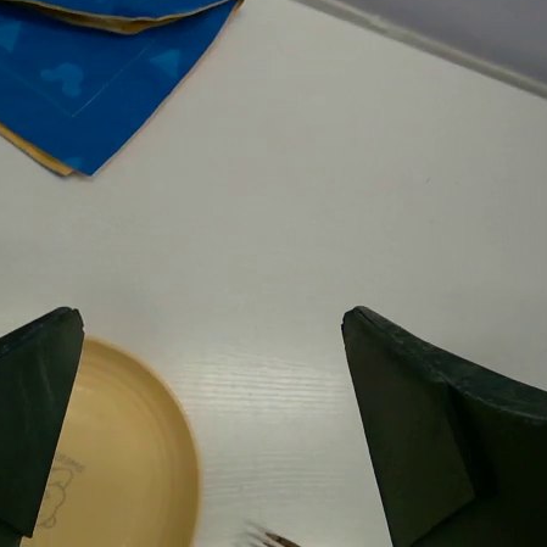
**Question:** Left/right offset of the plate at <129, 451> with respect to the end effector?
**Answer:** left: 2.5in

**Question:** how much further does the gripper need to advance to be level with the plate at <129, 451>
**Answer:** about 0.9in

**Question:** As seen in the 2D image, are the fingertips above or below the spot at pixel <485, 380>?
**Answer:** above

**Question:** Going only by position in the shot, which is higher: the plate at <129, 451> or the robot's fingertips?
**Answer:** the robot's fingertips

